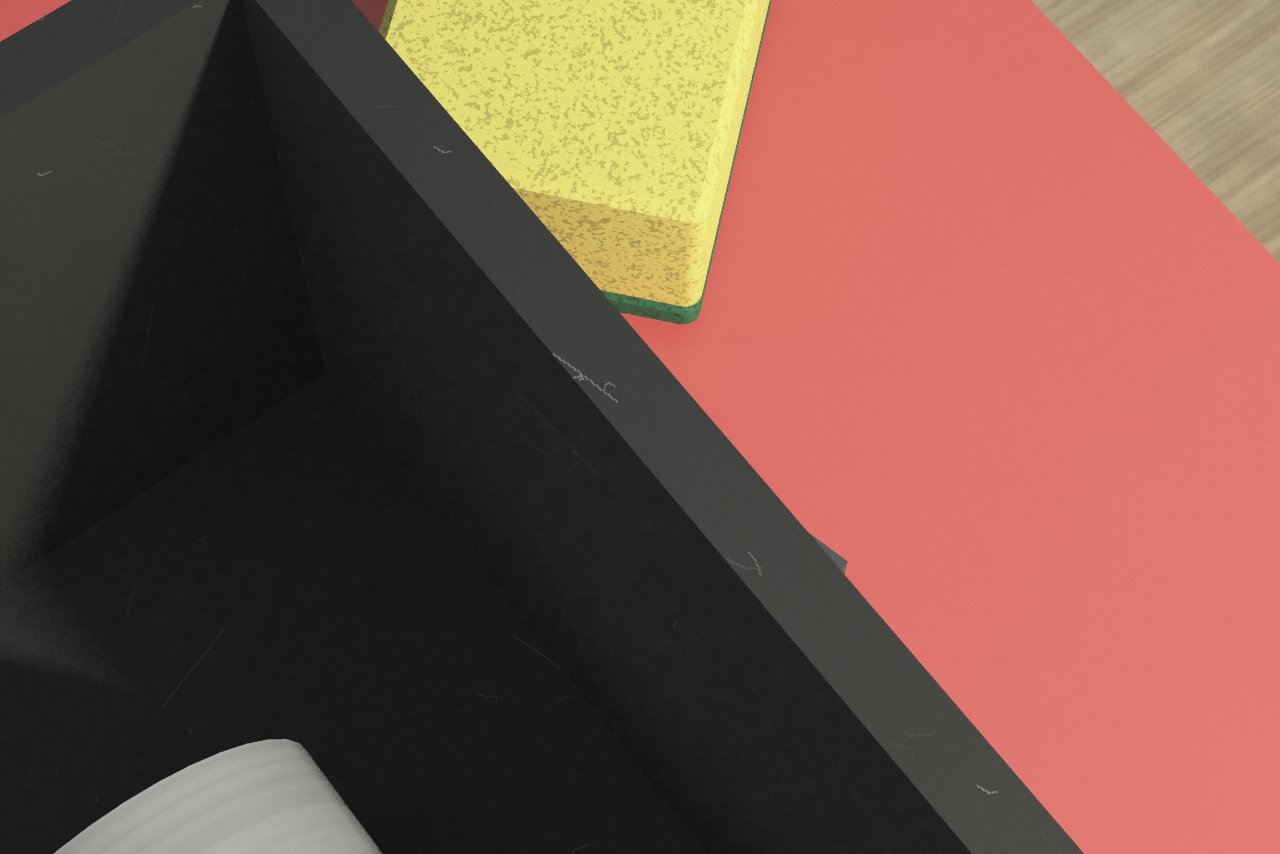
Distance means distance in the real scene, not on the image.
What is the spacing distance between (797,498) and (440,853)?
8.7 centimetres

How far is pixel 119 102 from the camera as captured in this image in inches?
12.23

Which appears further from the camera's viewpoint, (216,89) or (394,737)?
(394,737)

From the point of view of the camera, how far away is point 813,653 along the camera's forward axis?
10.61 inches

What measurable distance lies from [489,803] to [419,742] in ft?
0.051

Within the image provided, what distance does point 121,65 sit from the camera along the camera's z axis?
12.00 inches

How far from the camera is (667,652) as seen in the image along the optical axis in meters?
0.323

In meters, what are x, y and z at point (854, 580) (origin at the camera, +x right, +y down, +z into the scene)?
(0.037, 0.026, 0.402)

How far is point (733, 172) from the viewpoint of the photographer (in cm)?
43.5

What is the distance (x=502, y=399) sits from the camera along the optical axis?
318 mm

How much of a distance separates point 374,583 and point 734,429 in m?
0.069

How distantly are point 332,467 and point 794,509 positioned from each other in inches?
3.15

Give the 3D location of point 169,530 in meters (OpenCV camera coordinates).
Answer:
(-0.080, 0.018, 0.400)

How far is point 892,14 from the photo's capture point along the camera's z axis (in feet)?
1.478

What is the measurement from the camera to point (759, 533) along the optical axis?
0.276m

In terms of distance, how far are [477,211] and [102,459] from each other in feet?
0.387

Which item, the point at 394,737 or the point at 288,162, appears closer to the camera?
the point at 288,162

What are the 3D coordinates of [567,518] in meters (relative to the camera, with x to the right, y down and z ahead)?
(-0.010, 0.013, 0.327)

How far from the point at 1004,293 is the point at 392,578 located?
0.400 ft

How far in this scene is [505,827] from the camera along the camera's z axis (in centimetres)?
38.0
